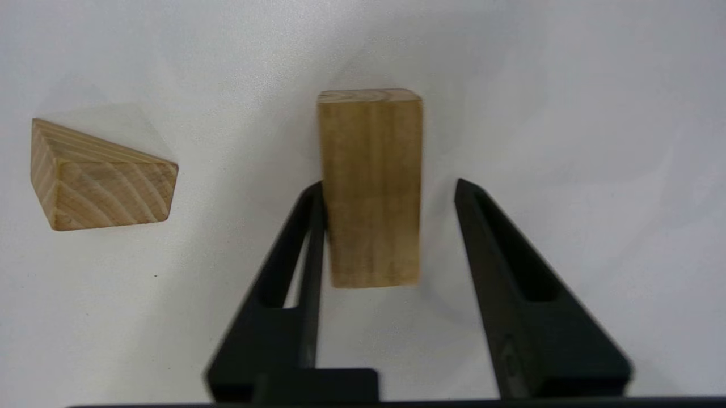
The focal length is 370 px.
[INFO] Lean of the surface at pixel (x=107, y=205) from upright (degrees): 44
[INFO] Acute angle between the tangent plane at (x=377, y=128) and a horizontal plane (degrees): 1
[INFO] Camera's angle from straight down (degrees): 23
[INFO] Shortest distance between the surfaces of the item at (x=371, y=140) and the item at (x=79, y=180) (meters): 0.05
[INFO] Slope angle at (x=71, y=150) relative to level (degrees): 90
